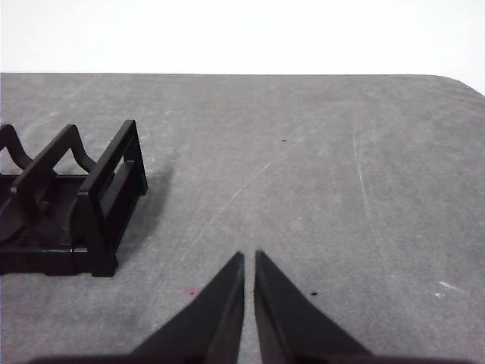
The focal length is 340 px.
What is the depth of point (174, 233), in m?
0.302
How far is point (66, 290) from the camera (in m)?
0.252
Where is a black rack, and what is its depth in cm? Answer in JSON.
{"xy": [56, 240], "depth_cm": 25.3}
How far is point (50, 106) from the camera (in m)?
0.534
